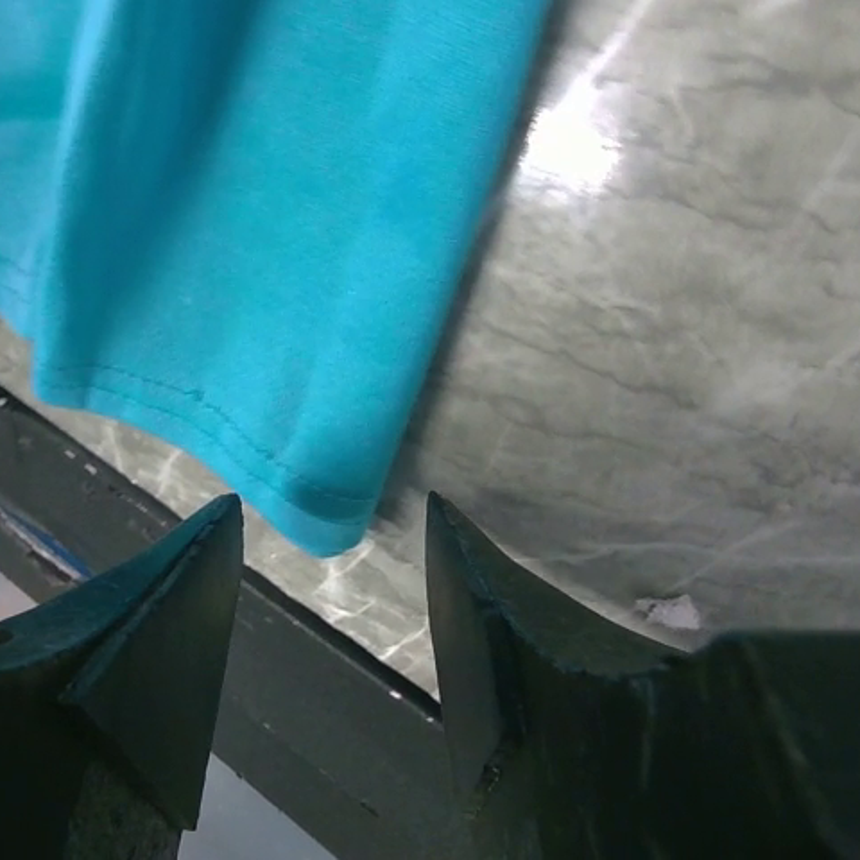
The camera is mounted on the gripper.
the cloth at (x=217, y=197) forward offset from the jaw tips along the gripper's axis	4.8 cm
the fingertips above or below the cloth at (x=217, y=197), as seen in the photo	below
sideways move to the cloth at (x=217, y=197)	2.4 cm left
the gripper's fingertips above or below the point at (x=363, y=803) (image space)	above
